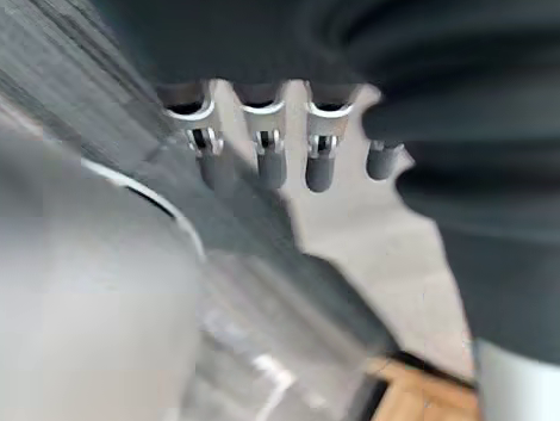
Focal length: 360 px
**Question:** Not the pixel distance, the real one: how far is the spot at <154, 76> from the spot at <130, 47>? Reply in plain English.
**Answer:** The Euclidean distance from the spot at <154, 76> to the spot at <130, 47> measures 1.1 centimeters.

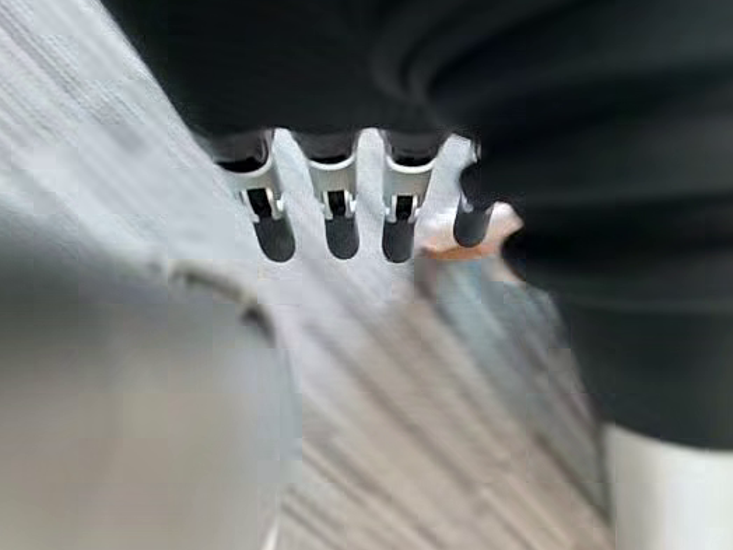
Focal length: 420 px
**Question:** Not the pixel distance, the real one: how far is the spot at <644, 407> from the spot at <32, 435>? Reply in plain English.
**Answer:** The Euclidean distance from the spot at <644, 407> to the spot at <32, 435> measures 15.1 centimeters.

